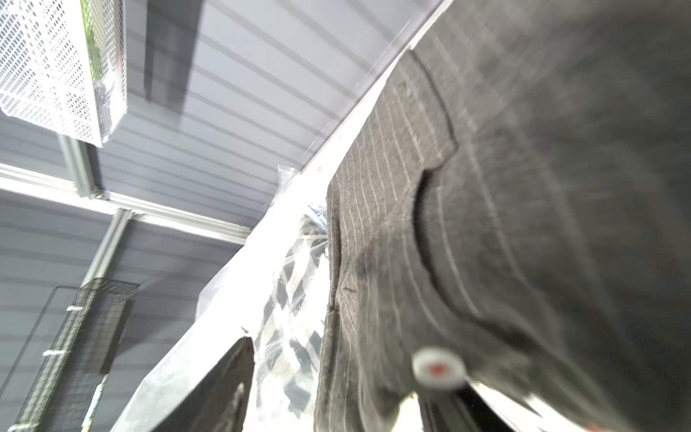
I'd like the distance from the camera to pixel (283,168).
Answer: Around 63.0 centimetres.
I'd like the distance from the camera to pixel (50,391).
Answer: Around 52.8 centimetres.
I'd like the distance from the camera to pixel (182,279).
Answer: Around 75.1 centimetres.
I'd like the distance from the camera to pixel (219,224).
Answer: Around 85.5 centimetres.
I'd like the distance from the camera to pixel (103,40).
Answer: Around 29.5 centimetres.
